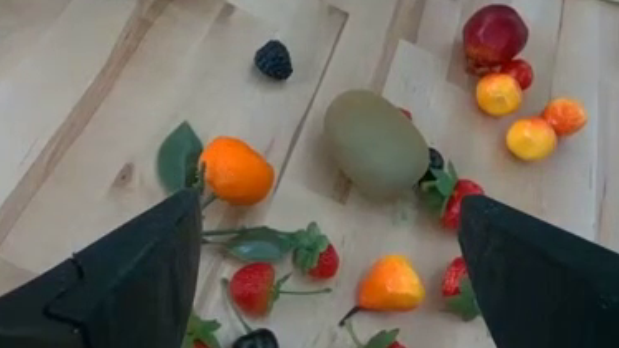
Tell me, which is farther from the gripper's fingertips: the red apple or the blackberry?
1: the red apple
2: the blackberry
1
Is the red apple positioned on the right or on the left of the leaf, as seen in the image?
1: left
2: right
2
Relative to the larger kiwi, is the gripper on the right or the left in this photo?
1: right
2: left
2
which way does the leaf move in the image to get to the blackberry, up or down?
1: up
2: down
1
From what you can see on screen, is the larger kiwi up or down from the red apple?
1: down
2: up
1
